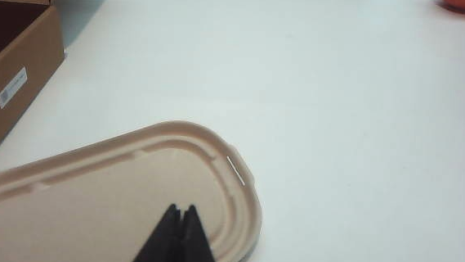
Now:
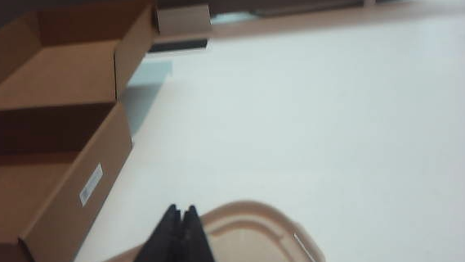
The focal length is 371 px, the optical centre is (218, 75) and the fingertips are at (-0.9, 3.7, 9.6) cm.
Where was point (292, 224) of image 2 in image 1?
[226, 148]
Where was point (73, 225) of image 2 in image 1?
out of view
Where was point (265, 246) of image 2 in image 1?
[196, 165]
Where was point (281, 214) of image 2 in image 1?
[216, 138]
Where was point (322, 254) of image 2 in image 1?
[252, 177]
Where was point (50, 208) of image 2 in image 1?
out of view
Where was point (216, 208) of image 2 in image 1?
[149, 126]
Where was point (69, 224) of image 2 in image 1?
out of view
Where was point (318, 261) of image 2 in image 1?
[247, 183]
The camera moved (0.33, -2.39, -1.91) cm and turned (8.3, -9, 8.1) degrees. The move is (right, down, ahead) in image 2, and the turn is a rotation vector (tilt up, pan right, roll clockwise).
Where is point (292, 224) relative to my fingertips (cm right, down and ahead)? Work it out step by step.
In image 1: (226, 148)
Lens distortion: small
Corrected for the turn = (226, 148) rotated by (-8.3, 9, -8.1) degrees = (301, 201)
Shift in y = 201 - 224 = -23 px
Pixels from centre = 201 - 75 = 126 px
Depth = (focal length * move down - pixels from centre * move ahead) / shift = (371 * (-2.39) - 126 * (-1.91)) / (-23) = (-886.69 - (-240.66)) / (-23) = -646.03 / (-23) = 28.1 cm
Right of the camera = (x - centre x) * depth / focal length = (292 - 218) * 28.1 / 371 = 5.6 cm
Down from the camera = (y - centre y) * depth / focal length = (224 - 75) * 28.1 / 371 = 11.3 cm
From the fingertips = (right, down, depth) - fingertips = (5.6, 11.3, 28.1) - (-0.9, 3.7, 9.6) = (6.5, 7.6, 18.5) cm
Is that point where the fingertips would close? no
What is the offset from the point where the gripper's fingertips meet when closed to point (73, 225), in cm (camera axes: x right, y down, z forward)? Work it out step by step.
In image 1: out of view, so can't triangulate
Depth: about 30.6 cm
Right of the camera: about -11.9 cm
Down from the camera: about 12.2 cm
From the fingertips = (right, down, depth) - fingertips = (-11.9, 12.2, 30.6) - (-0.9, 3.7, 9.6) = (-11.0, 8.5, 21.0) cm
Is that point where the fingertips would close? no
